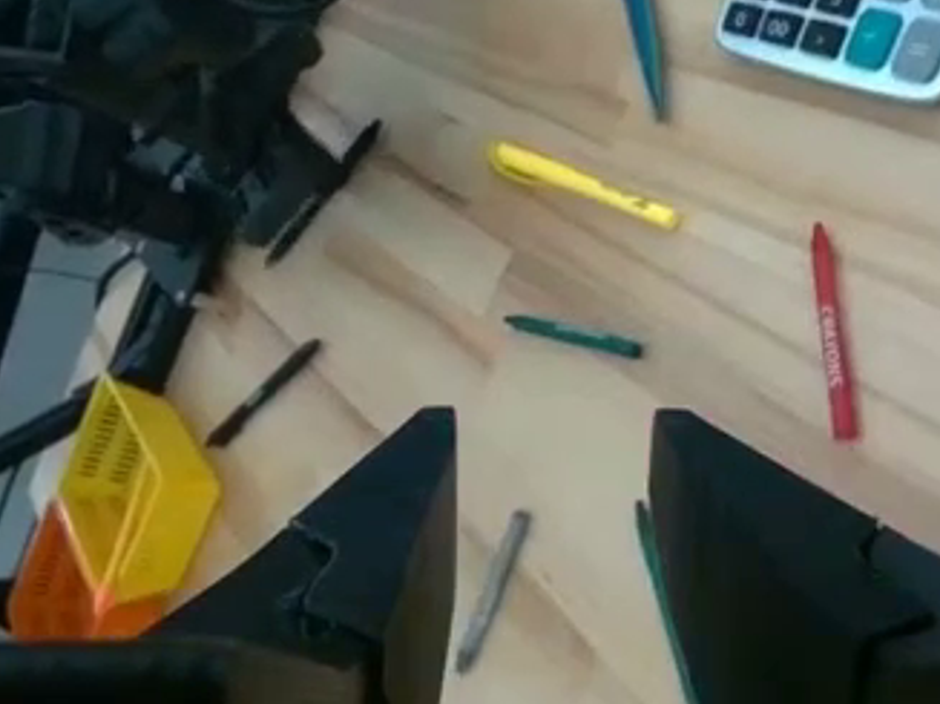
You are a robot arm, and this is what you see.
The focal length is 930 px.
The forward distance from the fingertips along the gripper's axis to the yellow pen near (530, 168) is 0.396 meters.
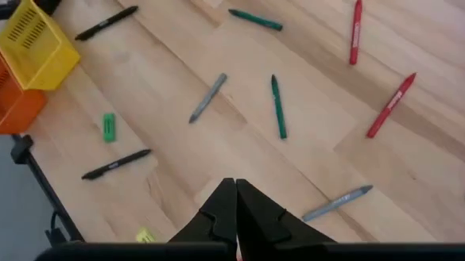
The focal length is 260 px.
The forward distance from the fingertips along the gripper's axis to the red crayon near (408, 82) is 0.206 meters.
